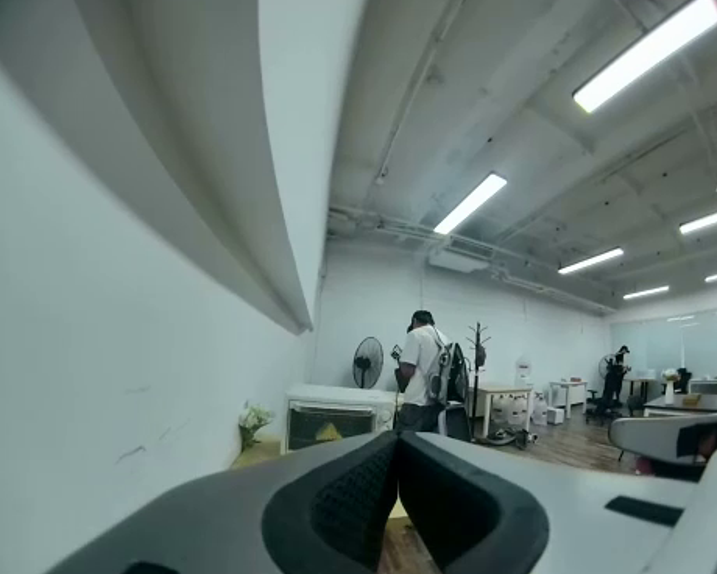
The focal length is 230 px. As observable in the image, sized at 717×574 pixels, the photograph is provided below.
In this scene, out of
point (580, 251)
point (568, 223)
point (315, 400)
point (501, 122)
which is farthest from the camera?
point (580, 251)

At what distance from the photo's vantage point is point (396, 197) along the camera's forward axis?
2.949 m

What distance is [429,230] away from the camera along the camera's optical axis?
3453mm

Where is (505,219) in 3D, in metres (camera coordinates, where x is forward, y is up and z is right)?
(3.144, 1.093, 2.189)

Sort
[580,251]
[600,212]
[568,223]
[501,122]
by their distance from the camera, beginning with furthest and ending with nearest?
[580,251] → [568,223] → [600,212] → [501,122]

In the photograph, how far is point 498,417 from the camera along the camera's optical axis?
297.2cm

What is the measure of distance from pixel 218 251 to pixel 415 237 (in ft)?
11.021

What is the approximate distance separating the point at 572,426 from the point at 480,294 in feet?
9.982

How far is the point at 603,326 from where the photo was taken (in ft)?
13.970

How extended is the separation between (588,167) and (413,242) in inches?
115.39

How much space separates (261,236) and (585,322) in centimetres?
694.8

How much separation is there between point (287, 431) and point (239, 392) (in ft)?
0.768

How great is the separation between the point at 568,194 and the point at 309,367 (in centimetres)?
438.4

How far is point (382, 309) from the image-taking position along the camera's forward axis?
12.508 ft

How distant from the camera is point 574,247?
130.44 inches

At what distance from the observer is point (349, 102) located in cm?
175.7

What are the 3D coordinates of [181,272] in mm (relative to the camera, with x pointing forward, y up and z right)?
(419, 37, -346)

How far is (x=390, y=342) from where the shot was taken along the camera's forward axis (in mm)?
3642

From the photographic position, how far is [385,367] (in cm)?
349.6

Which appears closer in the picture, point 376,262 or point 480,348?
point 480,348

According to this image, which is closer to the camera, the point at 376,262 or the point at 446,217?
the point at 446,217

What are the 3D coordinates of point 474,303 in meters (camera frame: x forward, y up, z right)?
(4.063, -0.272, 2.162)

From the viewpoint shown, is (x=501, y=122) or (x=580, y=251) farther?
(x=580, y=251)
